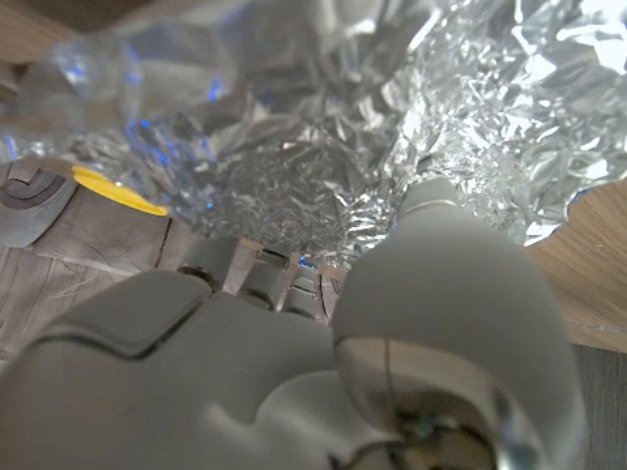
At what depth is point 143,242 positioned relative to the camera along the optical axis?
561mm

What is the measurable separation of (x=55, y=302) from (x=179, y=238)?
0.22m

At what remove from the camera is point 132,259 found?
0.55m

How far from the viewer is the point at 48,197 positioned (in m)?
0.51

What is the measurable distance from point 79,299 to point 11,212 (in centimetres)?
16.9

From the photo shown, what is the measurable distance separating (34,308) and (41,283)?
3.8 centimetres

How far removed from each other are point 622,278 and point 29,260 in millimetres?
764

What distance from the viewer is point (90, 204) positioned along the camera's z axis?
1.760 feet

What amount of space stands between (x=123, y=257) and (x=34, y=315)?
15.1cm

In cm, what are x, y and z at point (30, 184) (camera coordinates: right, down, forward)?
(-48.0, -7.8, 50.4)

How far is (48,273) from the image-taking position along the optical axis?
504 mm

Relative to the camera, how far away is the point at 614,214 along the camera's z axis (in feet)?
0.47

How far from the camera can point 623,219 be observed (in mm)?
146

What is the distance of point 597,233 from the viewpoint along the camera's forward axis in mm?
163

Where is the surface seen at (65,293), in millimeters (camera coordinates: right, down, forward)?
(-428, 94, 507)

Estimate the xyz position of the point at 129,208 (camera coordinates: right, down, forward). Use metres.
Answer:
(-0.348, -0.046, 0.560)

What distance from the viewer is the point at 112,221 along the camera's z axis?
0.55 metres
